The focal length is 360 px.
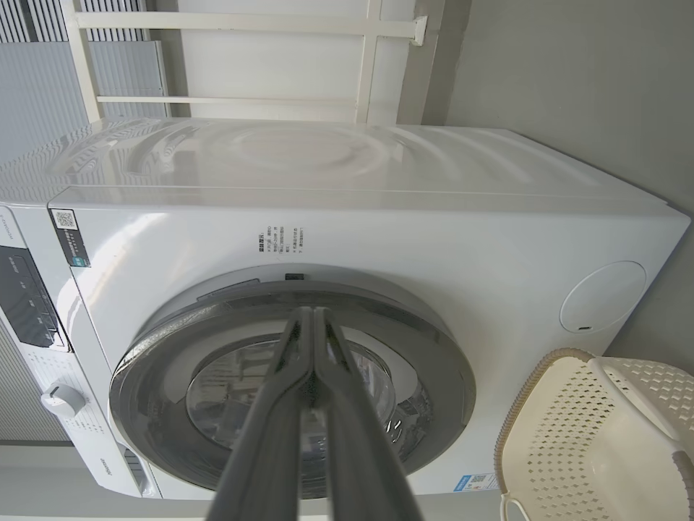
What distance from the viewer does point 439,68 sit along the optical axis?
34.47 inches

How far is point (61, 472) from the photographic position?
4.400 ft

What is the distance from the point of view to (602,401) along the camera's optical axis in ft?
1.575

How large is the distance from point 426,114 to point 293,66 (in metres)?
0.378

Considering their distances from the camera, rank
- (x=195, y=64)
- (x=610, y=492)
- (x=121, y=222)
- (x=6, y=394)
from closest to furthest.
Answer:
(x=121, y=222) < (x=610, y=492) < (x=195, y=64) < (x=6, y=394)

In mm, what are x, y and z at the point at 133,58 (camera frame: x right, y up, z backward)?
(-529, 507, -799)

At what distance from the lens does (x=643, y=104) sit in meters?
0.448

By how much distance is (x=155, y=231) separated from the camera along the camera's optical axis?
0.309 metres

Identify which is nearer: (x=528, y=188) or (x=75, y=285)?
(x=75, y=285)

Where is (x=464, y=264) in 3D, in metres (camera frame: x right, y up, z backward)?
(0.119, -0.005, -0.373)

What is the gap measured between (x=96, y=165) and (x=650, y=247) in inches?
24.23

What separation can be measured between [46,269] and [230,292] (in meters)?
0.190

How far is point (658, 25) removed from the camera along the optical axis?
422 millimetres

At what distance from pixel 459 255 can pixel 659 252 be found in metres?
0.219

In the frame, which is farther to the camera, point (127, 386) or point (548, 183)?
point (548, 183)

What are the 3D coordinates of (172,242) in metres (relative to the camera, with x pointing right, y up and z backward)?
(-0.167, 0.017, -0.319)

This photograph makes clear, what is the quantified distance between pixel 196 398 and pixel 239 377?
0.208ft

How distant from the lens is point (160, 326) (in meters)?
0.320

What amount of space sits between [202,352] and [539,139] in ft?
2.029

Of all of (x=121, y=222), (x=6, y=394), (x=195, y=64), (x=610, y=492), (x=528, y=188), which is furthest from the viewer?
(x=6, y=394)

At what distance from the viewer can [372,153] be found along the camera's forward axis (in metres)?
0.480

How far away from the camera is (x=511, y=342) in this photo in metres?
0.448

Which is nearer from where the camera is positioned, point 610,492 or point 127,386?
point 127,386
